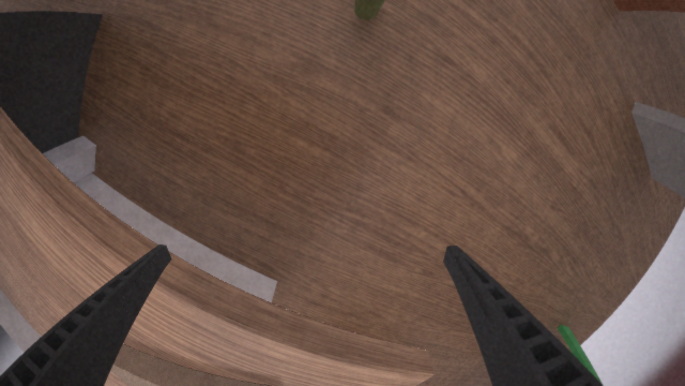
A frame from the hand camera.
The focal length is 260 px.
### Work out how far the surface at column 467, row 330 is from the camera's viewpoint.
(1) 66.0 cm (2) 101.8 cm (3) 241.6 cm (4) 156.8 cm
4

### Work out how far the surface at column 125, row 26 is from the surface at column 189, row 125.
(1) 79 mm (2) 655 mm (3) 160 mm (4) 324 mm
2

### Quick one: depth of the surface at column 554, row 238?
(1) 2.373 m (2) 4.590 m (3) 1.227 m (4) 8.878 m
3

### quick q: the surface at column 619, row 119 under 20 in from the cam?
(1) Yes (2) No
2

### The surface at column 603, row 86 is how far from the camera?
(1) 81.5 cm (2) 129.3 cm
1

